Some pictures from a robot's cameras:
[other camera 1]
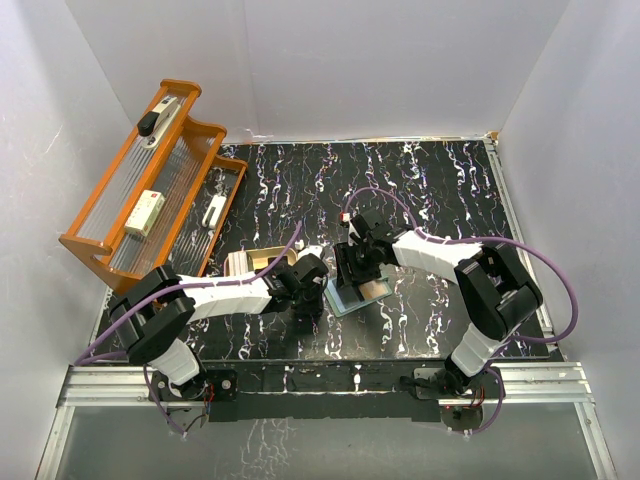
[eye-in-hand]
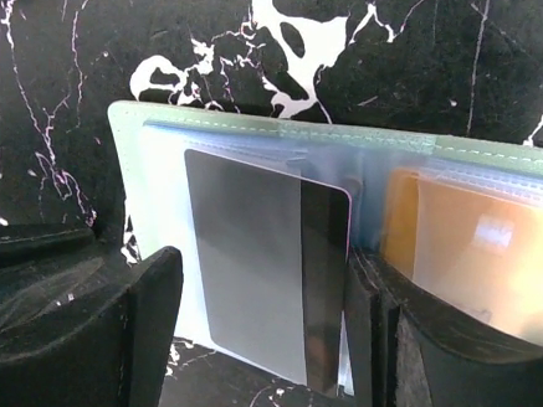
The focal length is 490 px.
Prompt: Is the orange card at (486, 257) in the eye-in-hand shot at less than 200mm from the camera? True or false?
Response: True.

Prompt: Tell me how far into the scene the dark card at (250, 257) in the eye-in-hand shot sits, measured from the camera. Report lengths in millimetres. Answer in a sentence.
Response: The estimated depth of the dark card at (250, 257) in the eye-in-hand shot from the camera is 157mm.

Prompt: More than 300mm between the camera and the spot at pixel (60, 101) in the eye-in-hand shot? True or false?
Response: False.

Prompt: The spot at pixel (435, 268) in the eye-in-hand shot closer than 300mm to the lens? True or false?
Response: True.

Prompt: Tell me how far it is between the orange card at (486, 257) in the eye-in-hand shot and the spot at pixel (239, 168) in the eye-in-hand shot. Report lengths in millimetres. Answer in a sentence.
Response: Taking depth into account, the orange card at (486, 257) in the eye-in-hand shot and the spot at pixel (239, 168) in the eye-in-hand shot are 72mm apart.

